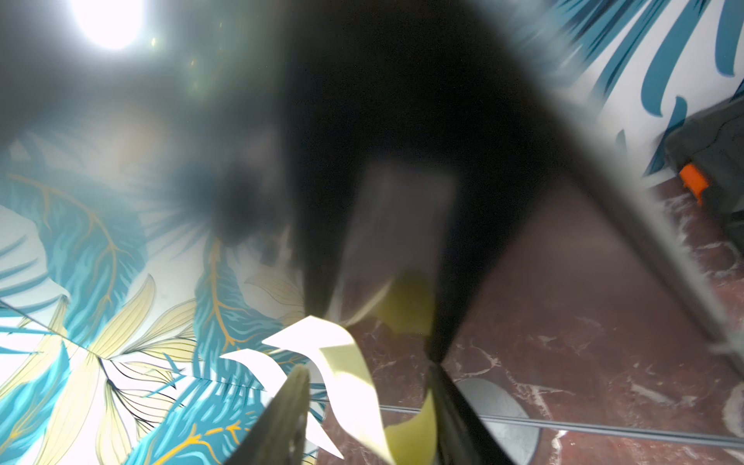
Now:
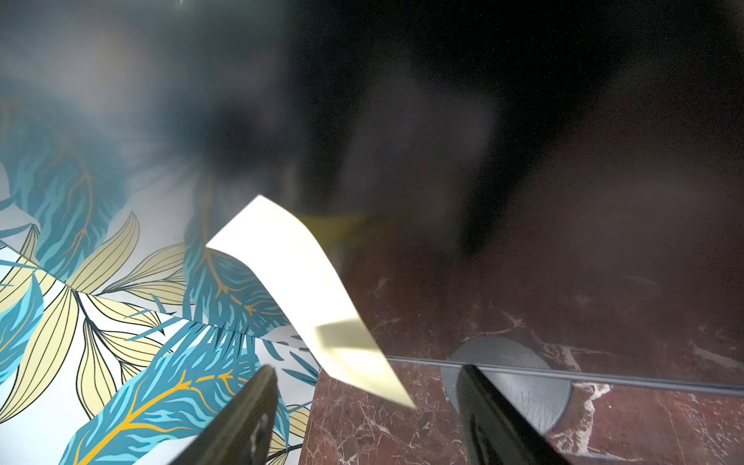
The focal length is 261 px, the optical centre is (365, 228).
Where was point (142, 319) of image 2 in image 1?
[156, 376]
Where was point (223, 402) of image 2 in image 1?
[229, 453]
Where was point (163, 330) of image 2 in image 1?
[175, 385]
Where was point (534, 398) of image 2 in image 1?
[510, 439]
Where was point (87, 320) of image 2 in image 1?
[107, 380]
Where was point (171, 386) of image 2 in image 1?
[182, 441]
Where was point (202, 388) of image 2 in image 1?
[211, 441]
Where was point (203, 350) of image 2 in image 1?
[211, 403]
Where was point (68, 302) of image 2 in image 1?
[90, 365]
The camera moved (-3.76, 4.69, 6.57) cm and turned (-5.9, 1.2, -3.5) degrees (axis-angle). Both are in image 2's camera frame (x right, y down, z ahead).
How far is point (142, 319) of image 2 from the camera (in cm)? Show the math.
Match in image 1: (156, 376)
Lens distortion: small, but non-square pixels can throw off triangulation
Depth ~ 60.0 cm
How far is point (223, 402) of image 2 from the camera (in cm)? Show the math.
Match in image 1: (229, 453)
Lens distortion: small, but non-square pixels can throw off triangulation
Depth ~ 64.7 cm
